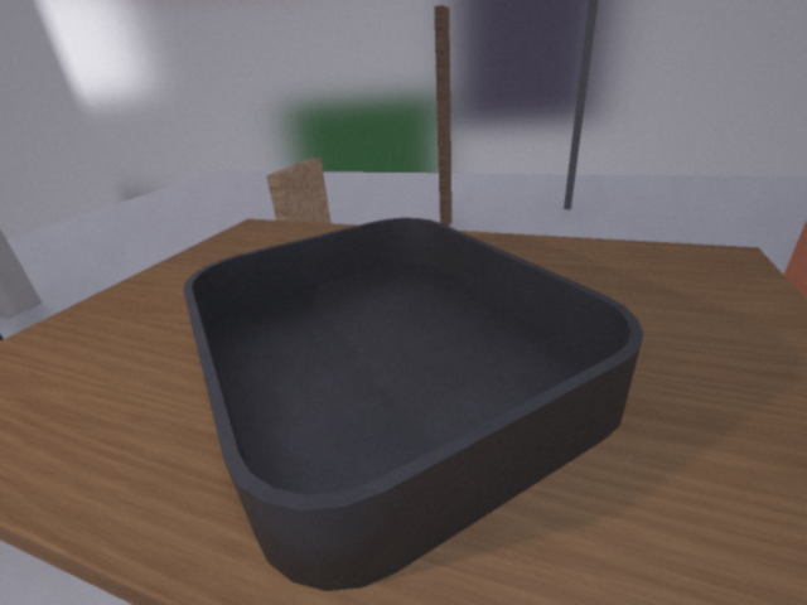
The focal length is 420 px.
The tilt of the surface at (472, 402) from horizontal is 0 degrees.
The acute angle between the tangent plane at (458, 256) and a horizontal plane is 90 degrees.
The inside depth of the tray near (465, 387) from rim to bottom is 5.6 centimetres.
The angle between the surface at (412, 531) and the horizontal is 90 degrees.
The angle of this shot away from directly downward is 61 degrees.
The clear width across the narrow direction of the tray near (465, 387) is 25.9 centimetres.
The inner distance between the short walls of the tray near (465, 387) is 31.8 centimetres.
